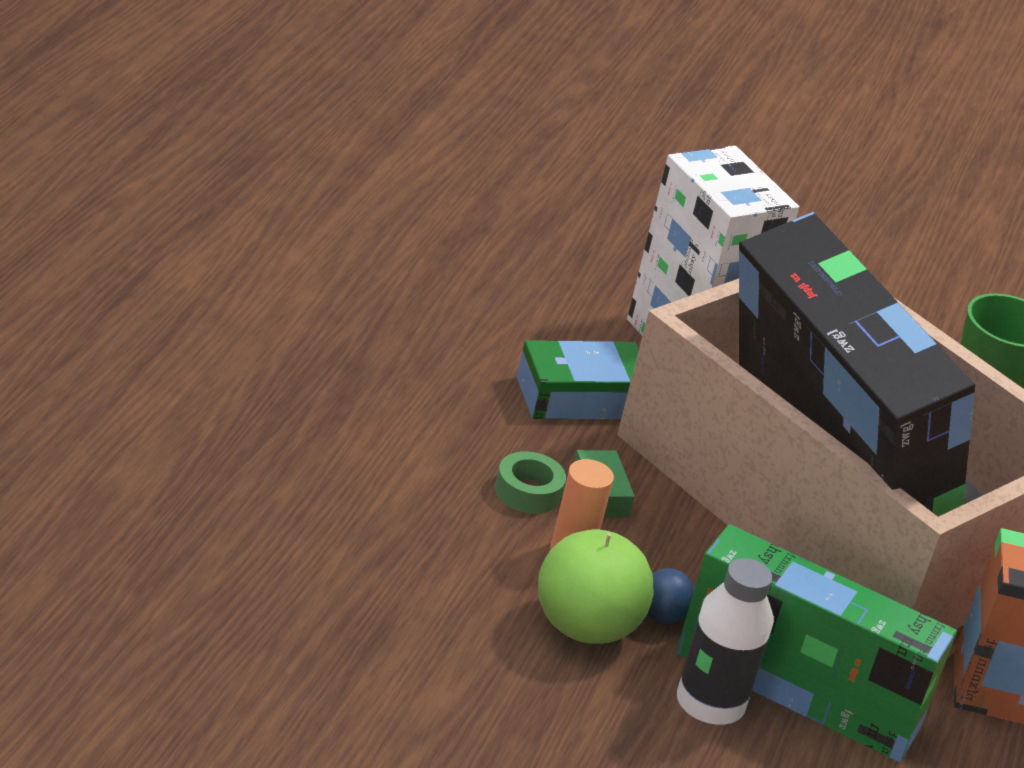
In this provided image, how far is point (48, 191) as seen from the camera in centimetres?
207.8

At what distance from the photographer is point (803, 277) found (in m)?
1.79

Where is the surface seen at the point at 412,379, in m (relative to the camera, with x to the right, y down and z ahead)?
(-0.079, -0.004, 1.952)

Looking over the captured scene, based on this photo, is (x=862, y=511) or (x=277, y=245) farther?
(x=277, y=245)

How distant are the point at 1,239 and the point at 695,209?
1.855 ft

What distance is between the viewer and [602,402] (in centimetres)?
194.3

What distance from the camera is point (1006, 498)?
1757 mm

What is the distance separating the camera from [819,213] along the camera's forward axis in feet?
7.48

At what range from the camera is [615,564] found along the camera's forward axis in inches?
66.67

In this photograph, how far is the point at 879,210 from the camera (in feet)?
7.56

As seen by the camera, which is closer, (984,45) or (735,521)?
(735,521)

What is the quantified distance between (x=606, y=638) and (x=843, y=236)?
675 millimetres

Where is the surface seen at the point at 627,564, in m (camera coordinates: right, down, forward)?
(0.080, 0.125, 1.698)

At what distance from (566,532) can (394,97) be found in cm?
66.9

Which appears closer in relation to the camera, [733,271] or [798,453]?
[798,453]

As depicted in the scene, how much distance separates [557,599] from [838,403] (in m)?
0.25

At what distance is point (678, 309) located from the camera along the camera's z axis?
1.88 meters
